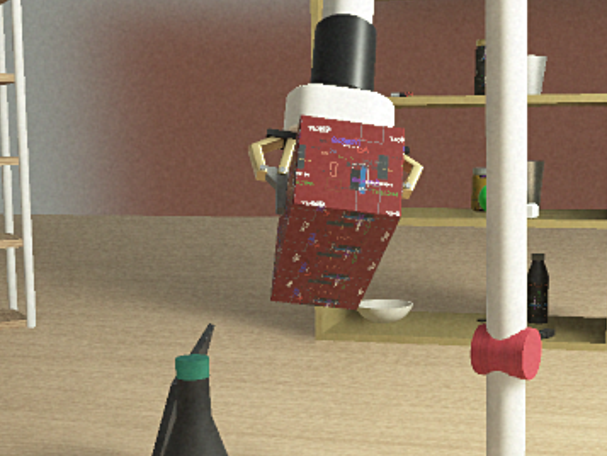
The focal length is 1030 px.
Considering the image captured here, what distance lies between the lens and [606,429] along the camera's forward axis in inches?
57.44

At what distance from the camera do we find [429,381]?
177.4 centimetres

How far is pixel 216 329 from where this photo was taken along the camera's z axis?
2.311 m

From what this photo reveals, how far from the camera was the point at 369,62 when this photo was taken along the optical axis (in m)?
0.829

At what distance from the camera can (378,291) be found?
9.246ft

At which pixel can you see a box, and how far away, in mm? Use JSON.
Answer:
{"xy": [337, 211], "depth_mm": 688}

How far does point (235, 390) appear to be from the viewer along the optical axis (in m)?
1.748
